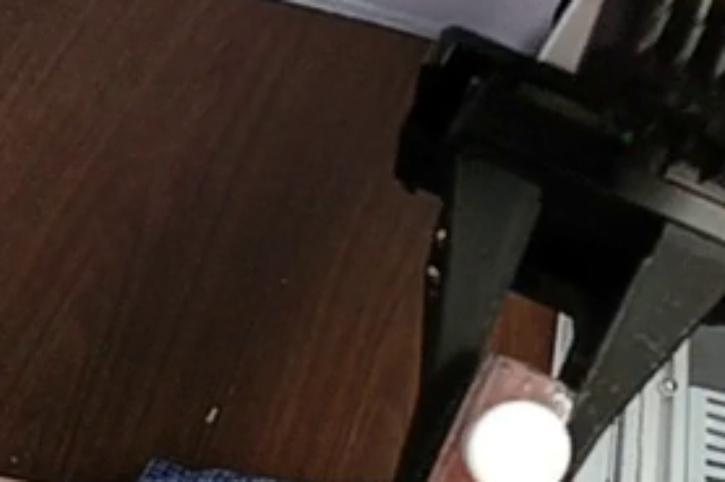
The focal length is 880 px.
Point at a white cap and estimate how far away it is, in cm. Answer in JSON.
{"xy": [515, 452], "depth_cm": 14.8}
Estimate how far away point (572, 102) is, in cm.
19.7
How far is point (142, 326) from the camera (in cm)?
48.7
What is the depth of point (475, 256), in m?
0.183
